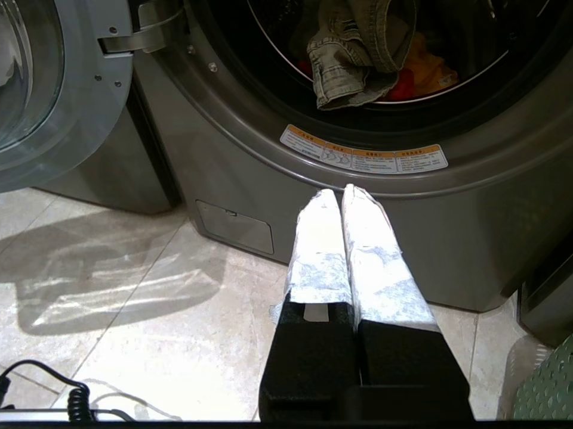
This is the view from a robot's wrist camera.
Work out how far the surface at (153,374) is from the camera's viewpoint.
70.0 cm, roughly.
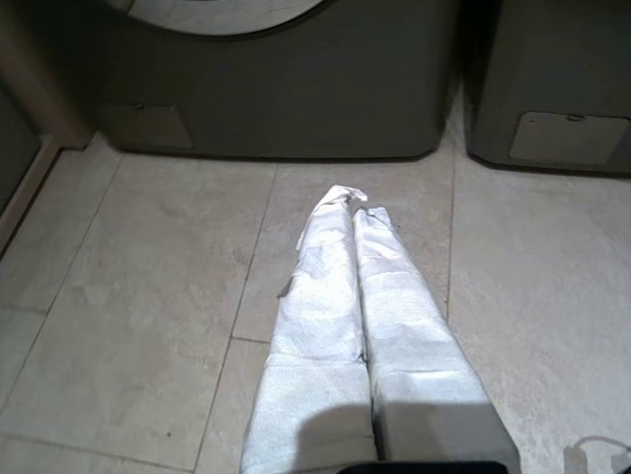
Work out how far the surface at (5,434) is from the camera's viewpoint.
77.4 cm, roughly.
